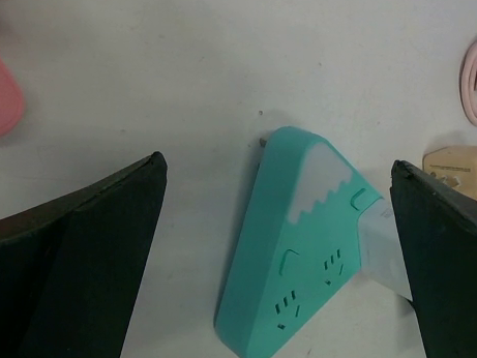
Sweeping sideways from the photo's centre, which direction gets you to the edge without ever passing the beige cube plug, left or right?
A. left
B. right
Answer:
A.
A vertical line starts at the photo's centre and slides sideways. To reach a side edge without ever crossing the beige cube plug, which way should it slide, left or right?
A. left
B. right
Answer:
A.
